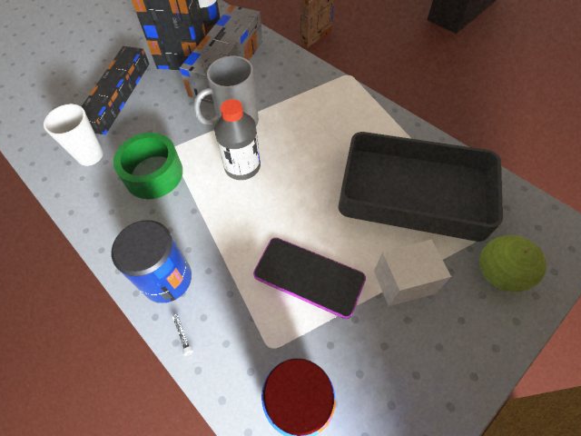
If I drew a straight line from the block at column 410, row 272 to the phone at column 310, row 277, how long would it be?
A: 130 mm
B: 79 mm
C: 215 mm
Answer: A
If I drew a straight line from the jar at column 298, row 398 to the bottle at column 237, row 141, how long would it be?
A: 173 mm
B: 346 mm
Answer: B
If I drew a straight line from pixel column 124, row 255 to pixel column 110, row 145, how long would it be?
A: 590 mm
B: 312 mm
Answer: B
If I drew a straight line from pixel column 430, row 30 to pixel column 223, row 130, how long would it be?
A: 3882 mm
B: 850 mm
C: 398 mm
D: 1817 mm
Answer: D
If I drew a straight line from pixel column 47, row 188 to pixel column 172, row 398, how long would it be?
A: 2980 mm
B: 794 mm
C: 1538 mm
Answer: B
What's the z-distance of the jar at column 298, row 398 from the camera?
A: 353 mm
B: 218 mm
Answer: A
